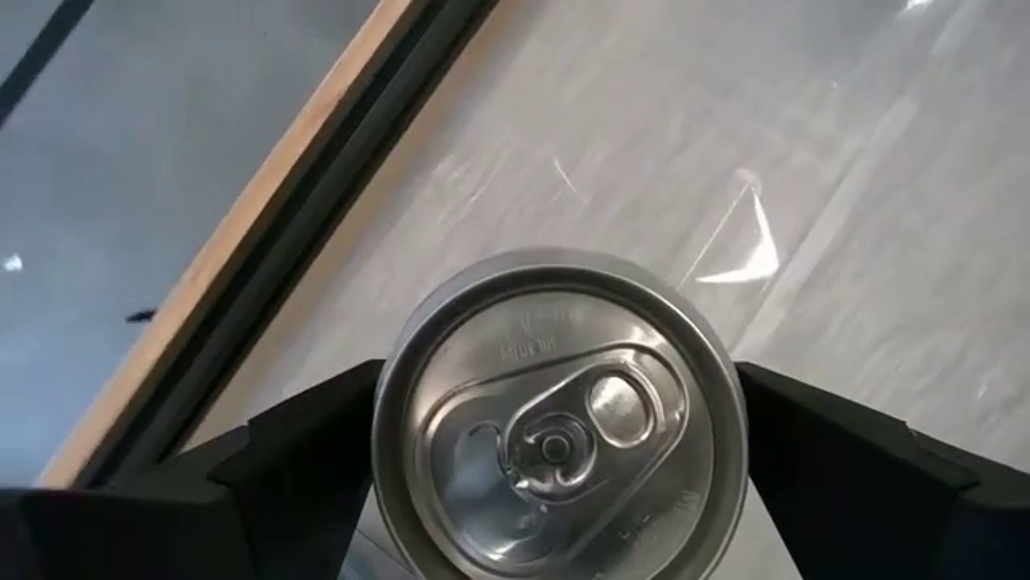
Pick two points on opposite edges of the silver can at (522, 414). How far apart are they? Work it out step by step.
True size ~ 6.0 cm
Edges: (375, 414), (744, 414)
Apparent size = 744 - 375 = 369 px
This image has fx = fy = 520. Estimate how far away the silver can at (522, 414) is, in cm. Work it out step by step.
Depth = focal length * true size / apparent size = 520 * 6.0 / 369 = 8.5 cm
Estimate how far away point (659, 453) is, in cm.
8.3
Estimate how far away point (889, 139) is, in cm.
18.7
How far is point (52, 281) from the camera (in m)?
0.930
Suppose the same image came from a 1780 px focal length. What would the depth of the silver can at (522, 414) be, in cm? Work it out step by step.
Depth = focal length * true size / apparent size = 1780 * 6.0 / 369 = 28.9 cm
